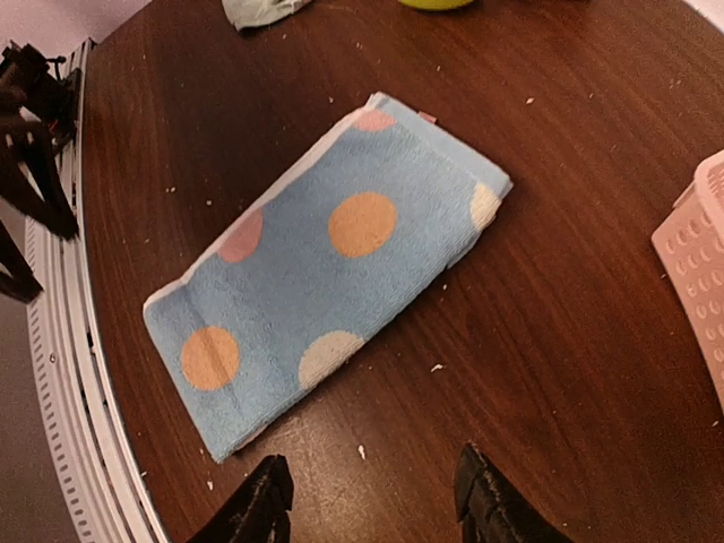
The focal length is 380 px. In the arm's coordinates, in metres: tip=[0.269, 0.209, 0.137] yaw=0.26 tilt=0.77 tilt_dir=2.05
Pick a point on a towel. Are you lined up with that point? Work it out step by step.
Towel: pixel (388, 200)
Going straight down, the gripper lands at: (418, 432)
Offset right in the image ≈ -0.010 m
Offset up in the image ≈ 0.140 m
Image right, in the arm's axes = (cos(yaw), sin(yaw)) = (cos(0.26), sin(0.26)) = (0.966, 0.257)
Image up, in the arm's axes = (-sin(yaw), cos(yaw)) = (-0.257, 0.966)
Move = offset right * image right + offset up * image up = -0.010 * (0.966, 0.257) + 0.140 * (-0.257, 0.966) = (-0.046, 0.133) m
New position = tip + move = (0.269, 0.209) + (-0.046, 0.133) = (0.223, 0.342) m
Length of the move = sqrt((-0.046)^2 + 0.133^2) = 0.141 m
Lined up (within 0.02 m)? 0.141 >= 0.02, so no
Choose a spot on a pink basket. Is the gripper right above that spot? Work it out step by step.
Pink basket: pixel (687, 242)
Going straight down, the gripper lands at: (418, 432)
Offset right in the image ≈ 0.165 m
Offset up in the image ≈ 0.088 m
Image right, in the arm's axes = (cos(yaw), sin(yaw)) = (cos(0.26), sin(0.26)) = (0.966, 0.257)
Image up, in the arm's axes = (-sin(yaw), cos(yaw)) = (-0.257, 0.966)
Move = offset right * image right + offset up * image up = 0.165 * (0.966, 0.257) + 0.088 * (-0.257, 0.966) = (0.137, 0.127) m
New position = tip + move = (0.269, 0.209) + (0.137, 0.127) = (0.406, 0.336) m
Length of the move = sqrt(0.137^2 + 0.127^2) = 0.187 m
Lined up (within 0.02 m)? 0.187 >= 0.02, so no
